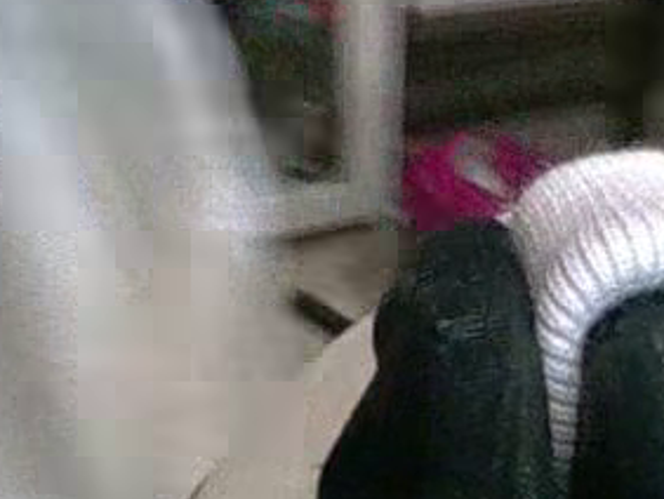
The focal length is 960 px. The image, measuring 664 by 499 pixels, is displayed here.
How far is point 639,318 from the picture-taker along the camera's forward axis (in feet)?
0.23

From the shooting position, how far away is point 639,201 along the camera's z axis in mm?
80

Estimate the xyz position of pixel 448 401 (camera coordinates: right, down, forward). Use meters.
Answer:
(0.008, 0.011, 0.067)

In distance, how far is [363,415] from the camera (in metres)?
0.07

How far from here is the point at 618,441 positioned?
6.5cm

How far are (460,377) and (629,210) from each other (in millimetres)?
23

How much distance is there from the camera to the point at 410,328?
0.242 feet

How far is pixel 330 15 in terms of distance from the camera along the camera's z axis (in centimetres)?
110.2

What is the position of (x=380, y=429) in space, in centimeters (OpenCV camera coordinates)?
(0.4, 1.3, 7.0)

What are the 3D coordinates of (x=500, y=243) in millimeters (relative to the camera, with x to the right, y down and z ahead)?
(15, -1, 84)

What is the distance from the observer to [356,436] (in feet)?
0.24

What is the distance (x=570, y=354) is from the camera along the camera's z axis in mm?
75

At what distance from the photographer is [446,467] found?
0.209ft
